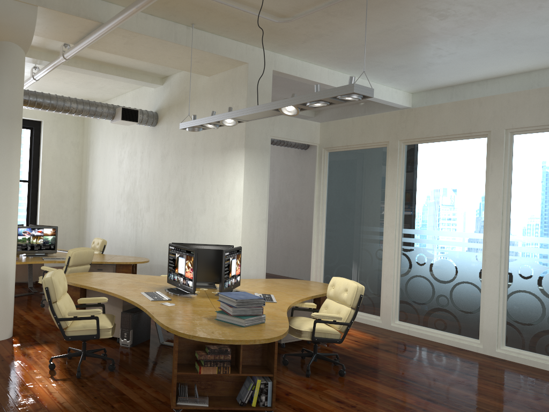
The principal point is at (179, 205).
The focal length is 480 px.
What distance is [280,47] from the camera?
7.77m

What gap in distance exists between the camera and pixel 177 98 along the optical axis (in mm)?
9434

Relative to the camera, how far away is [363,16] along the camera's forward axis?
21.1 feet

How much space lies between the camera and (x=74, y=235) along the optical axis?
43.8 ft

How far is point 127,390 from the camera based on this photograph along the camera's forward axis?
14.7 feet

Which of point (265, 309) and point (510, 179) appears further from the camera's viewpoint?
point (510, 179)

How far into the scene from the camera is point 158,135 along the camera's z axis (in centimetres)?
999

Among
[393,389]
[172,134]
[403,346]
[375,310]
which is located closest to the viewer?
[393,389]

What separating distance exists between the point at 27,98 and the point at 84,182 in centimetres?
492

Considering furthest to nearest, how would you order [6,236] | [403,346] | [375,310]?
[375,310], [403,346], [6,236]

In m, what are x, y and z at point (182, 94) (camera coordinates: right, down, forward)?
(0.06, -2.18, 9.28)

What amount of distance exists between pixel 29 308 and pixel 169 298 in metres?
3.59

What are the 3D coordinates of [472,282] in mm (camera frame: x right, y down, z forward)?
(3992, 1048, 6477)

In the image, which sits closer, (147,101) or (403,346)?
(403,346)

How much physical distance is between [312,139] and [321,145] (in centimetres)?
20

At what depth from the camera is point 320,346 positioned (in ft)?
20.6

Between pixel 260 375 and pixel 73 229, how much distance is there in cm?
1008

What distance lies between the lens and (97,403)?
4169 mm

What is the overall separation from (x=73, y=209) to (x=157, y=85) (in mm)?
4964

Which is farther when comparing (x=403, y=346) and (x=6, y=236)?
(x=403, y=346)

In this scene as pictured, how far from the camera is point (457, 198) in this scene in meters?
6.68

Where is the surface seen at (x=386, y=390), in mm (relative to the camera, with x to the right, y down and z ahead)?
(2082, 1854, 4786)

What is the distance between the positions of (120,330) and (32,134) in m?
8.48
